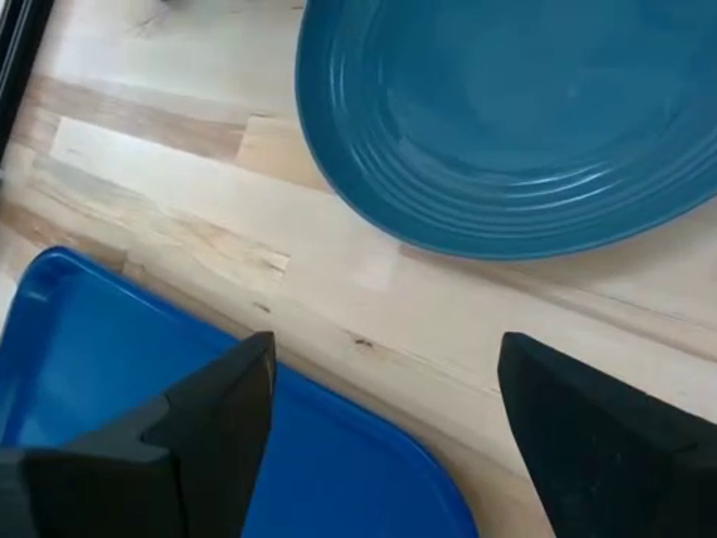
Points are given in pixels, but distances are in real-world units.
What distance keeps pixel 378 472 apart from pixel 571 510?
183mm

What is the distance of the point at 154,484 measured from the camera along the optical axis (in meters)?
0.053

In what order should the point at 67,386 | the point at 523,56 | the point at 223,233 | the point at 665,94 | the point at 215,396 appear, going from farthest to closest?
the point at 67,386 > the point at 223,233 > the point at 523,56 > the point at 665,94 > the point at 215,396

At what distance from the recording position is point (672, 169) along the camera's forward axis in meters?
0.192

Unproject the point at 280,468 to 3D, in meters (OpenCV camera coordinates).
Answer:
(-0.046, 0.117, 0.282)

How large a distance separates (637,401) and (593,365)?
152mm

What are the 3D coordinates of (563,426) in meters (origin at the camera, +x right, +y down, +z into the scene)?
(0.035, 0.027, 0.082)

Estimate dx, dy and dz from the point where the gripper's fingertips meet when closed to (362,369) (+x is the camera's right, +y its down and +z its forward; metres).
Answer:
(-0.005, 0.036, 0.158)

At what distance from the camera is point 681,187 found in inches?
7.19

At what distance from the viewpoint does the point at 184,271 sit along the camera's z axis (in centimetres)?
35.4

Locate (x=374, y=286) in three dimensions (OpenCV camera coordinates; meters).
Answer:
(0.008, 0.010, 0.272)

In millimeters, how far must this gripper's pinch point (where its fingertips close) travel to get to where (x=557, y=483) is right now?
41

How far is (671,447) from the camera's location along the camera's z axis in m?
0.061

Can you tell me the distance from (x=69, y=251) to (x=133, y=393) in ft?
0.454

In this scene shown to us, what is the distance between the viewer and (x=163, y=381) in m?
0.345

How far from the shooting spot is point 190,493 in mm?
62

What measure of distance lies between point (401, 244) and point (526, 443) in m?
0.179

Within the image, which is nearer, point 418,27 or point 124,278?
point 418,27

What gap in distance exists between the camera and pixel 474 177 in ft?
0.807

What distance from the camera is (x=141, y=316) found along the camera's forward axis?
36.9 centimetres

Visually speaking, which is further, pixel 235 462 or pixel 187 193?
pixel 187 193

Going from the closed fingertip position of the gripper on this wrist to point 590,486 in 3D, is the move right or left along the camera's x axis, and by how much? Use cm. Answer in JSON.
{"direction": "right", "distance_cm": 2.9}

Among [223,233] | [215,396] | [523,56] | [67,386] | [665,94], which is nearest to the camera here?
[215,396]

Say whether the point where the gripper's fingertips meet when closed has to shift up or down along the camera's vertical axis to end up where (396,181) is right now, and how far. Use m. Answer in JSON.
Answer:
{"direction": "up", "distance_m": 0.066}

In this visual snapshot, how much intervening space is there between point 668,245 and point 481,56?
0.133 m

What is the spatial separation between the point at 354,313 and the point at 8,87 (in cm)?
53.1

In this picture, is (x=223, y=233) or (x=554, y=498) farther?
(x=223, y=233)
